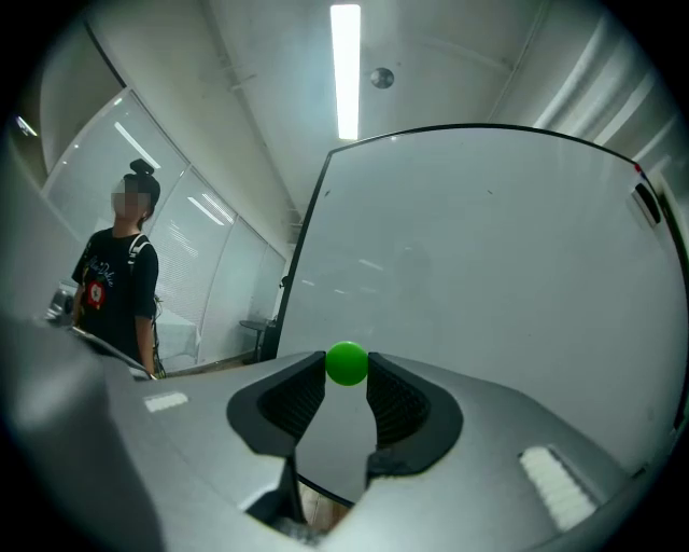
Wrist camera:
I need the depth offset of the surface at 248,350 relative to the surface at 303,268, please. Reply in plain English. About 242 cm further away.
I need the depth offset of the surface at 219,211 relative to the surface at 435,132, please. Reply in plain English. About 157 cm further away.
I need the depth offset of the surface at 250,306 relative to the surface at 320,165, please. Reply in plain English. About 53 cm further away.
